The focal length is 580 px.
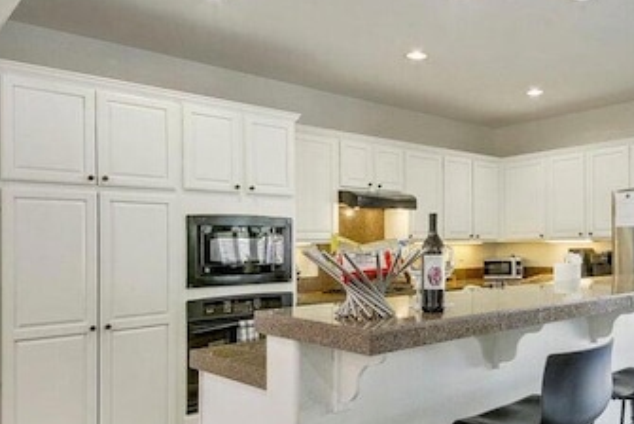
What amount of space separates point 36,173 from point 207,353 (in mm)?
1715

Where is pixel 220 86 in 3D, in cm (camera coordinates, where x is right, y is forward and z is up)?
(-71, 482, 97)

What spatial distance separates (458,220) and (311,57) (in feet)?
7.50

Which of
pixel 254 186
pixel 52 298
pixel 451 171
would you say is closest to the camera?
pixel 52 298

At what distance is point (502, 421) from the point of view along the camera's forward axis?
1776 mm

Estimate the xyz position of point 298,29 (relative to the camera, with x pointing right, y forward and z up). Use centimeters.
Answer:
(-9, 387, 116)

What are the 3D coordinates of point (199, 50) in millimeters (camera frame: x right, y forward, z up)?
(-786, 4403, 1132)

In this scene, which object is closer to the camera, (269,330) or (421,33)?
(269,330)

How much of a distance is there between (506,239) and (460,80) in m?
2.02

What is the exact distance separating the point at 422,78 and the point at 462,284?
230 centimetres

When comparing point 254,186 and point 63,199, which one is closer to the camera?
point 63,199

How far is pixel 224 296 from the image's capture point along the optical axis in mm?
3938

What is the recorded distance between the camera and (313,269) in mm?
5213

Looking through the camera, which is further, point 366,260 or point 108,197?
point 108,197

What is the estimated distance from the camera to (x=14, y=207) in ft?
11.0

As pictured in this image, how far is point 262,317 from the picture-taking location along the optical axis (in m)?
1.80

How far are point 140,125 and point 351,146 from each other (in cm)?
184

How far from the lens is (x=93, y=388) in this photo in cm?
350

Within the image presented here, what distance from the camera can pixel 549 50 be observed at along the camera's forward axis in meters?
3.97

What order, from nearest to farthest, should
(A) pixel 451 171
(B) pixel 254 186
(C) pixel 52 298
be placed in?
(C) pixel 52 298 → (B) pixel 254 186 → (A) pixel 451 171

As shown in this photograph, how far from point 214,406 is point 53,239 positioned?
1698 millimetres

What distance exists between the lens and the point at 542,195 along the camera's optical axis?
18.6 ft

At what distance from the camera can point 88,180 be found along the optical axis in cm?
356
